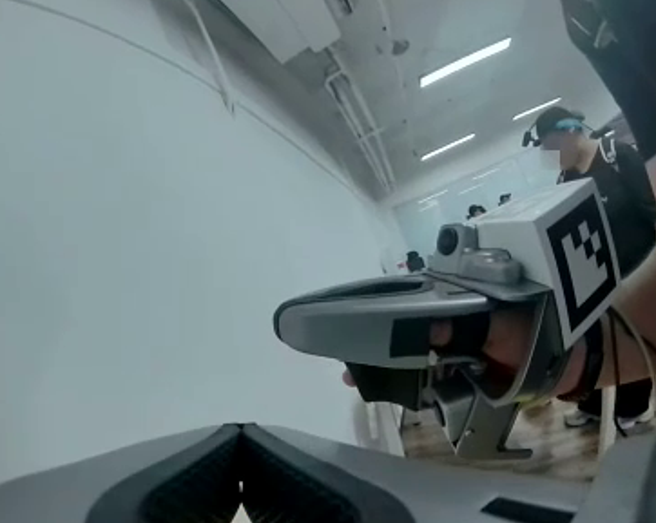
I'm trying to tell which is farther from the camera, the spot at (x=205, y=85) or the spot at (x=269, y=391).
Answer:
spot at (x=205, y=85)
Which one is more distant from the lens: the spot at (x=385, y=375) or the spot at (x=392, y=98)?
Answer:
spot at (x=392, y=98)
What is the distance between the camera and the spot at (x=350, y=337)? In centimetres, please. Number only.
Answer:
12.6
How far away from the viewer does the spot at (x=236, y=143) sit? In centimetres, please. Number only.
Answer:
99.7
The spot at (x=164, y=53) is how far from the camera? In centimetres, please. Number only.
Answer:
74.9
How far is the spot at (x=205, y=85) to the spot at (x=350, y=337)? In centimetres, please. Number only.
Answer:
122.2
